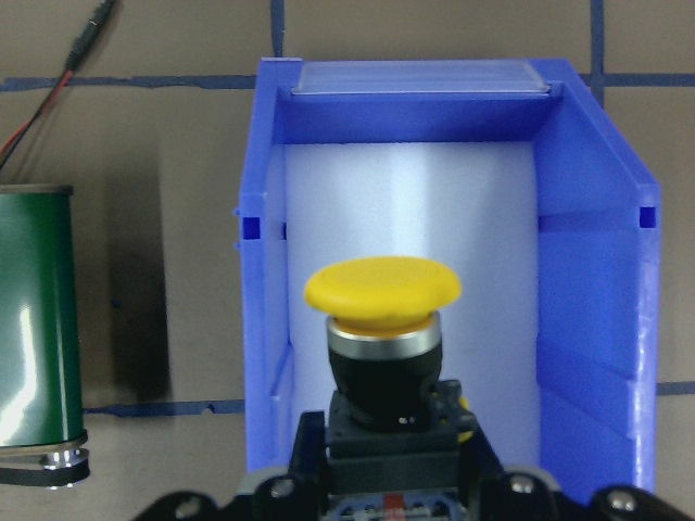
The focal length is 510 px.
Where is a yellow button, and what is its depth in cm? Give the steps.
Position in the image: (373, 293)
Edges: (305, 294), (459, 294)
Size in pixels = 459 − 305 = 154 px
True size ≈ 4.2 cm
Depth = focal length × true size / size in pixels = 510 × 4.2 / 154 = 13.9 cm
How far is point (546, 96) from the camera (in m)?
0.311
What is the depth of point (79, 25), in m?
0.360
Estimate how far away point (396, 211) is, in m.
0.347
